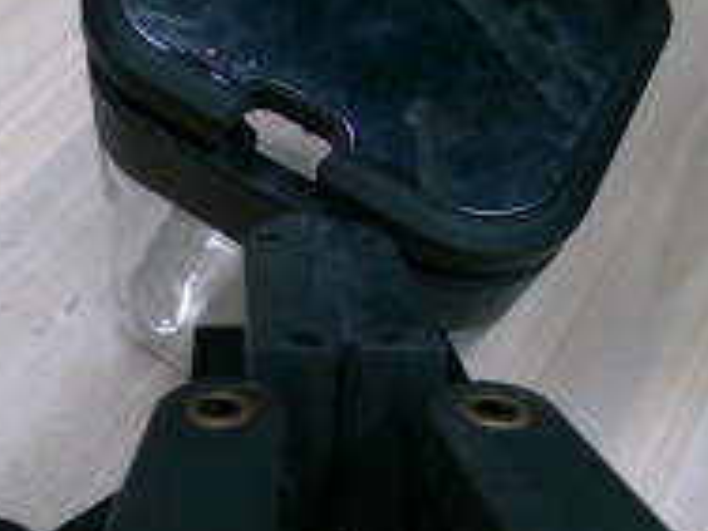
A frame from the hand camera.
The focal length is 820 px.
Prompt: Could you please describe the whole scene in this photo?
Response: A clear container with a dark, glossy lid stands on a pale surface with a wood-grain look. The black jaws of a gripper reach in from the bottom of the view, close to the container's front edge.

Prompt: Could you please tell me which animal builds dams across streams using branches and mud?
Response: Beavers build dams across streams using branches and mud.

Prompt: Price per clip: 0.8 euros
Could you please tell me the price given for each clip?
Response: The price given is 0.8 euros per clip.

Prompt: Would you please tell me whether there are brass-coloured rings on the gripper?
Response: Yes, there are.

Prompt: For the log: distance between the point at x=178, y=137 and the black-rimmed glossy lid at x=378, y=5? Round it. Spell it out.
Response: three centimetres

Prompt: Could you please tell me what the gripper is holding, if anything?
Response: Nothing that can be clearly seen.

